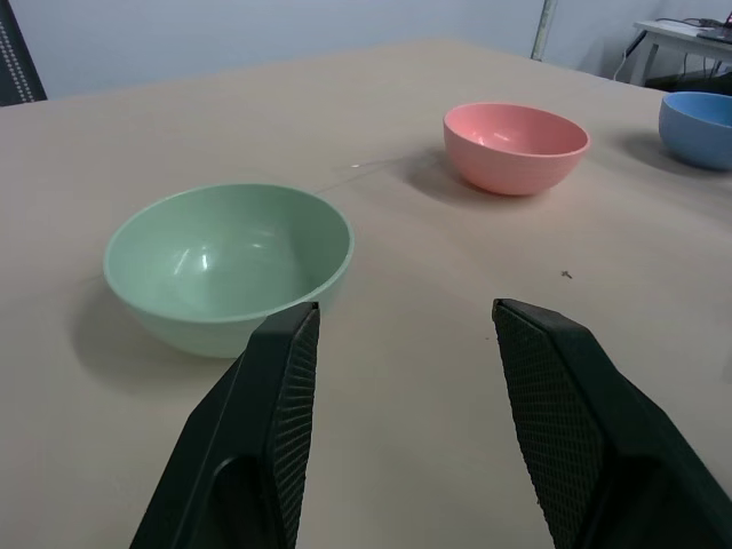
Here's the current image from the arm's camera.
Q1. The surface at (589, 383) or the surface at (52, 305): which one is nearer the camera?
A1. Looking at the surface at (589, 383) and the surface at (52, 305), what sits nearer the lens is the surface at (589, 383).

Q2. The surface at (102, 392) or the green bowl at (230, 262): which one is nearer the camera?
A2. Looking at the surface at (102, 392) and the green bowl at (230, 262), what sits nearer the lens is the surface at (102, 392).

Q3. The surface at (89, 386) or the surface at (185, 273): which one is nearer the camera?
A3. Looking at the surface at (89, 386) and the surface at (185, 273), what sits nearer the lens is the surface at (89, 386).

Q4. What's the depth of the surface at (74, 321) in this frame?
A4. By my estimate, the surface at (74, 321) is 273 millimeters from the camera.

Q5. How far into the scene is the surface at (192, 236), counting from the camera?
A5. Measured from the camera, the surface at (192, 236) is 303 millimeters away.

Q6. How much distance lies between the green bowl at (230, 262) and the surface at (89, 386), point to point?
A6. The vector from the green bowl at (230, 262) to the surface at (89, 386) has a length of 115 millimeters.

